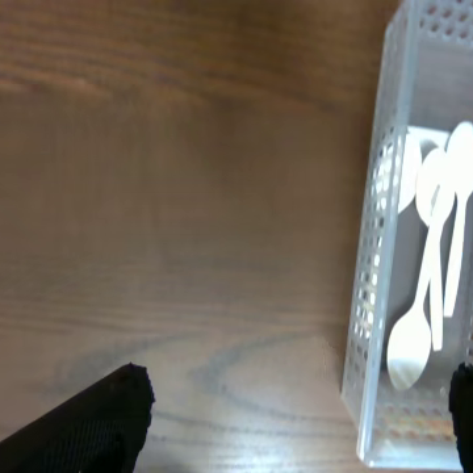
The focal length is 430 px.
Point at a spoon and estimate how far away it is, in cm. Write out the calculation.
Position in the image: (434, 205)
Opposite edges: (435, 149), (435, 350)
Size in pixels = 350 - 149 = 201 px
True size ~ 17.3 cm
Distance from the camera = focal length * true size / size in pixels = 430 * 17.3 / 201 = 37.0 cm
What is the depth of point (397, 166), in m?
0.277
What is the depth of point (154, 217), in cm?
32.9
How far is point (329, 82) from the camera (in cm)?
35.4
